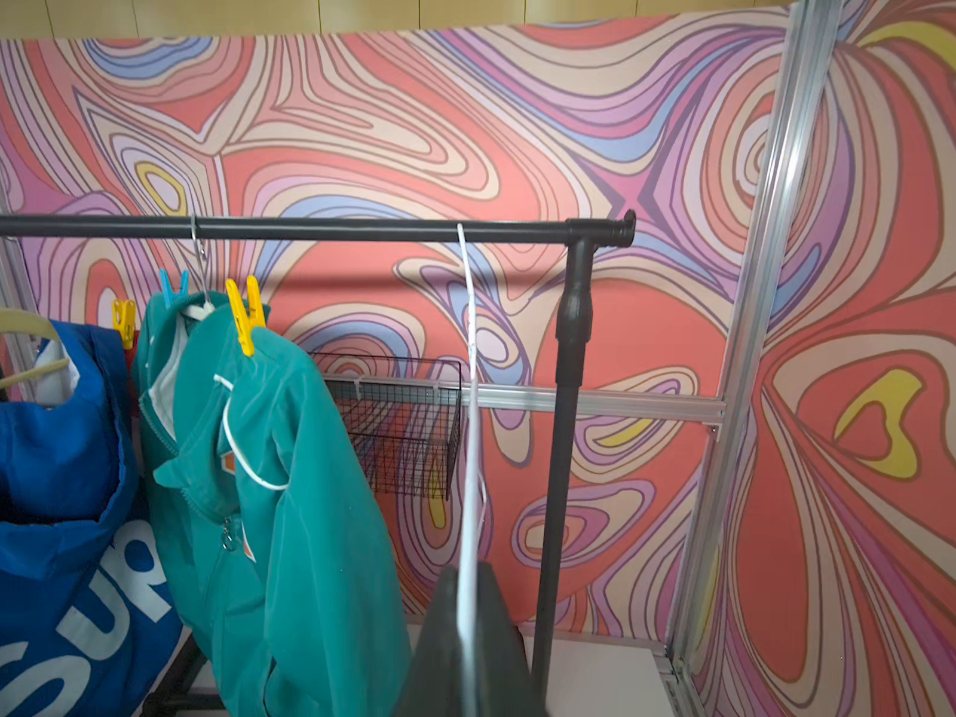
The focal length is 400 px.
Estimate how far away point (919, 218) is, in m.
0.353
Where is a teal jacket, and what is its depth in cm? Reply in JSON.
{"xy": [214, 397], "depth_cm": 34.1}
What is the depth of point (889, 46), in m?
0.390
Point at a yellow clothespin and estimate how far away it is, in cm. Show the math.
Location: (122, 307)
Endpoints: (124, 300), (124, 348)
Apparent size = 348 - 300 = 48 px
True size ~ 5.4 cm
Depth = focal length * true size / apparent size = 400 * 5.4 / 48 = 45.0 cm
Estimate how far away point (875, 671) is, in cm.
37.2
